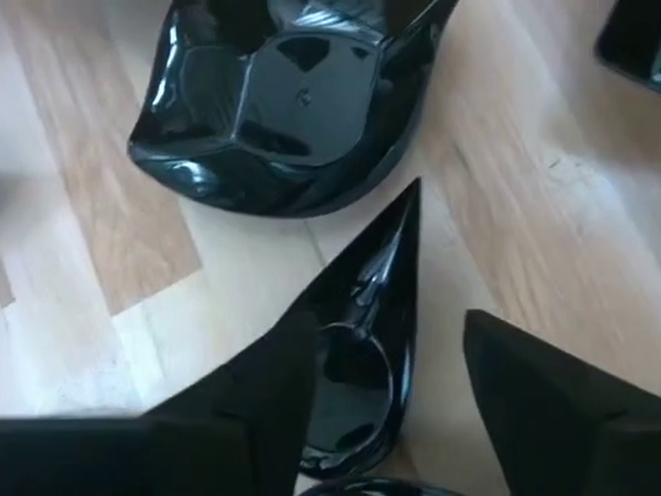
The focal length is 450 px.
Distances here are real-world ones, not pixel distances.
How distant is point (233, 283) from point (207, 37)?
81 millimetres

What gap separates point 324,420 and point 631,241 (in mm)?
99

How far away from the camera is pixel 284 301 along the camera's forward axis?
0.506 feet

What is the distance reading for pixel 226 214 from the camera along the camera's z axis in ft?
0.53

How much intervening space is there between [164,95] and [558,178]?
0.12 metres

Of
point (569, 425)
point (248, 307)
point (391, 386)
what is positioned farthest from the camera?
point (248, 307)

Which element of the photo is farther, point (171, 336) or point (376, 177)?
point (171, 336)

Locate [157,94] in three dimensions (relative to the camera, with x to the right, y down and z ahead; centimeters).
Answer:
(-5.4, -4.8, 14.1)

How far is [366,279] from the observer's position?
0.405 feet

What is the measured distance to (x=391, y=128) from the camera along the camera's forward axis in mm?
120

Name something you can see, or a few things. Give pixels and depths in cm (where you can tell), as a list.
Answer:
- teardrop plate [369,345]: 12.0 cm
- squarish plate [280,117]

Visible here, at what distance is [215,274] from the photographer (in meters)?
0.16

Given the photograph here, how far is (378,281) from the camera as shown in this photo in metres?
0.12

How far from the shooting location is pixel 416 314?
12.9 cm

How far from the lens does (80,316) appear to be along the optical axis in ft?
0.60

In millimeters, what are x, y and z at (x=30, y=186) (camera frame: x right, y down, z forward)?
(-126, -26, 192)

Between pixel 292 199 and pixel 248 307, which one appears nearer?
pixel 292 199

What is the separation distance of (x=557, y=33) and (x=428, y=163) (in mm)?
53
